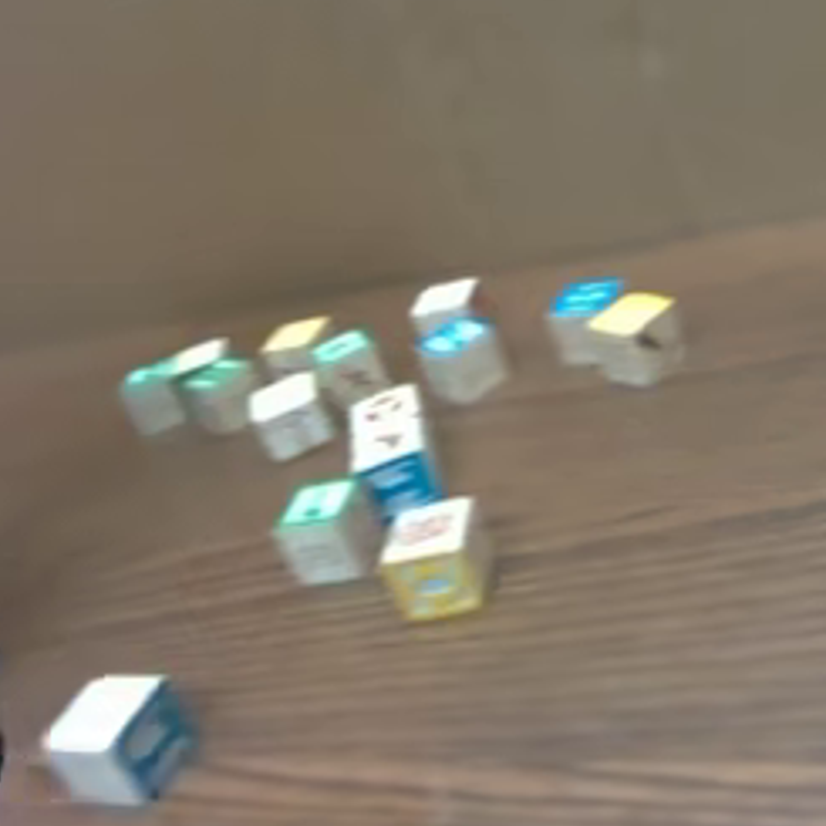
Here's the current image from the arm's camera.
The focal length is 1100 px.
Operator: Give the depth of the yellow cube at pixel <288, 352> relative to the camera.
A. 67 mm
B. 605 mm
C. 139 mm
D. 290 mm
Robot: B. 605 mm
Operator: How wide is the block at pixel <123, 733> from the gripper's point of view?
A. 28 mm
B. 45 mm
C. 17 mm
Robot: B. 45 mm
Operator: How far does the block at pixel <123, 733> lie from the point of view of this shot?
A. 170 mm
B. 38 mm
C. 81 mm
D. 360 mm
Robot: D. 360 mm
